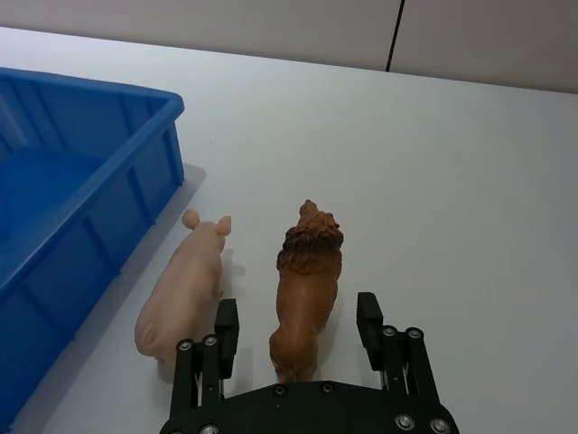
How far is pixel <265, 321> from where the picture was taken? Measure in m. Around 0.216 m.
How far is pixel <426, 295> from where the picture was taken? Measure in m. Around 0.232 m.
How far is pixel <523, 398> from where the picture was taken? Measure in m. Around 0.188 m.
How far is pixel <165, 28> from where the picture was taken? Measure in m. Around 0.505 m.
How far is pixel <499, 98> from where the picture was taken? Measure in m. Around 0.425 m.
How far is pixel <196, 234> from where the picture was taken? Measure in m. Around 0.207 m.
